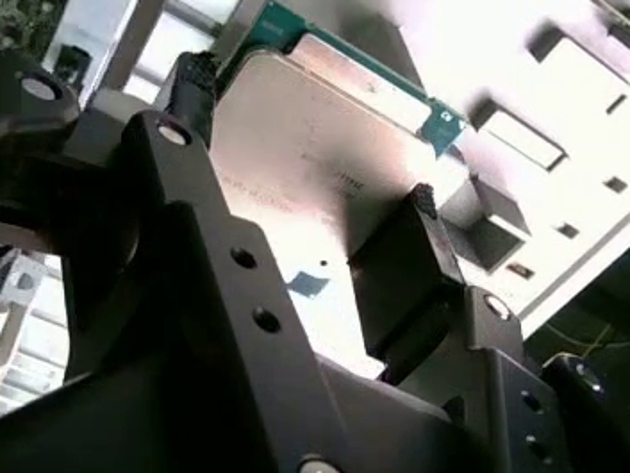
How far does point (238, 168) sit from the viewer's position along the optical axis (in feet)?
0.471

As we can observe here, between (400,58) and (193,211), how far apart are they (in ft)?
0.839

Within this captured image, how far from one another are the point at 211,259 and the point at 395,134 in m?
0.068

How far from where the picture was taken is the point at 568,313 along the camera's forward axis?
159.3cm

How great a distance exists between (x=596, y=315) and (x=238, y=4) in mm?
1394

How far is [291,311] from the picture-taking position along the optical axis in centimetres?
8.7

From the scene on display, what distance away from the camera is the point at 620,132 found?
0.432 m

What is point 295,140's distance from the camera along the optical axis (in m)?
0.142

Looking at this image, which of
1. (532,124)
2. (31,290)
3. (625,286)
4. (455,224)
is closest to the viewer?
(31,290)

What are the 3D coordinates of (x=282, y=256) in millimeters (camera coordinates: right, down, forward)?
(-7, 4, 156)

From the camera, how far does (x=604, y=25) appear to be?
0.386 m

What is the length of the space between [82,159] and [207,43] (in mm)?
289

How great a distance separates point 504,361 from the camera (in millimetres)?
110

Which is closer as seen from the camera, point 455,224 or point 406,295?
point 406,295

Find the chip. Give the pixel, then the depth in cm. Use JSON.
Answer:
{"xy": [315, 152], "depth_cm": 14.4}

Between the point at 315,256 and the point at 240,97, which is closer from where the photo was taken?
the point at 240,97

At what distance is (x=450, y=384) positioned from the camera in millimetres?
114

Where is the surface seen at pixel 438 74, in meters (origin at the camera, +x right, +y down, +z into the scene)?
(0.065, -0.086, 0.394)
